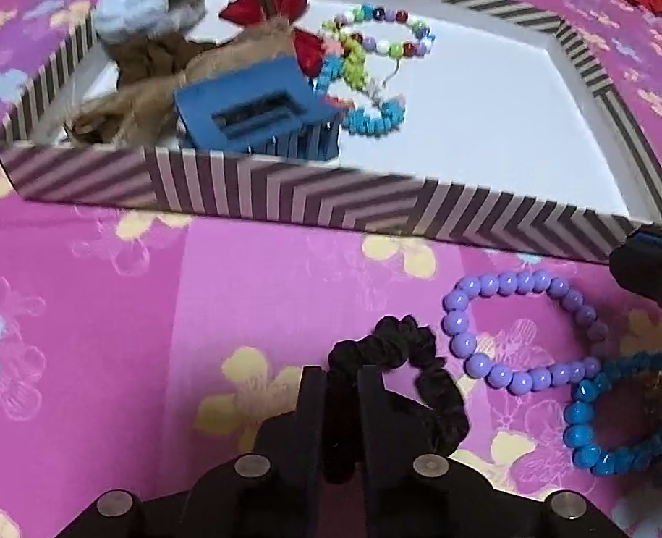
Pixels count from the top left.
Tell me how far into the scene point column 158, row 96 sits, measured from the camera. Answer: 6.7 in
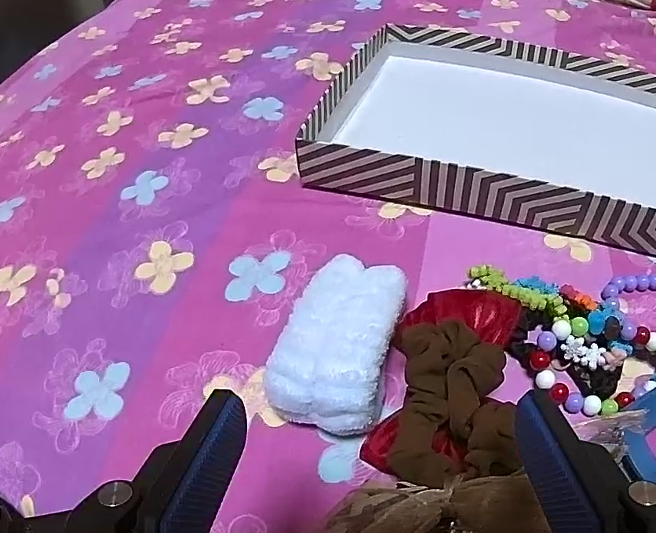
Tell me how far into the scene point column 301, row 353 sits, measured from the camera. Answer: 7.7 in
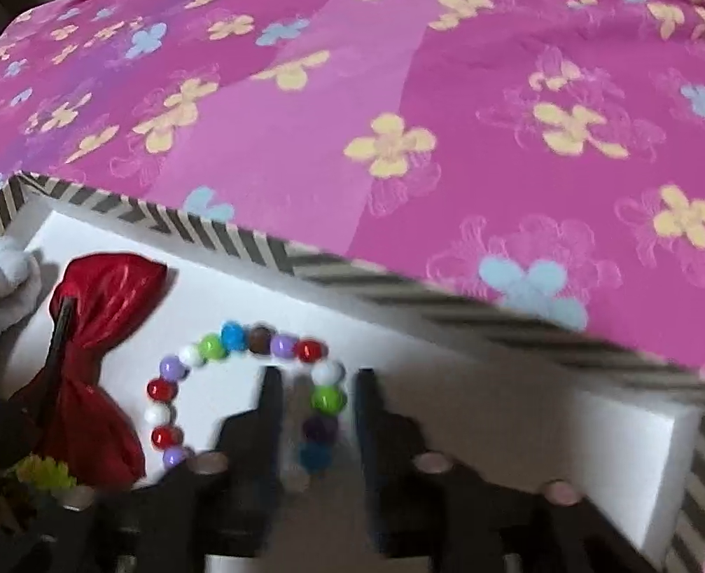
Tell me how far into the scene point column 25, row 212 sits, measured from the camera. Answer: 7.4 in
